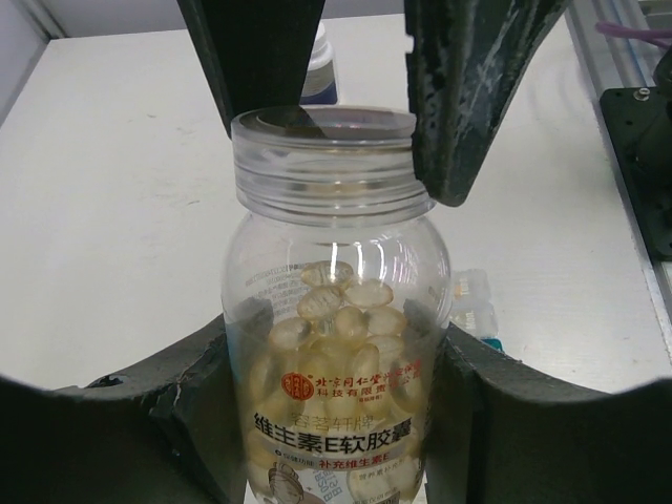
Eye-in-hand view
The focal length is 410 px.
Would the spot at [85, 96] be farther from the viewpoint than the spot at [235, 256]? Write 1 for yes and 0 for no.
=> 1
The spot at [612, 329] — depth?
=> ~323 millimetres
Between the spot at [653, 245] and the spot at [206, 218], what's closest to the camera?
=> The spot at [653, 245]
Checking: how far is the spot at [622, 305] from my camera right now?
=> ~331 millimetres
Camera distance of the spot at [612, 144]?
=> ~401 millimetres
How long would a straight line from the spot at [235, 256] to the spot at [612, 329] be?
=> ~344 millimetres
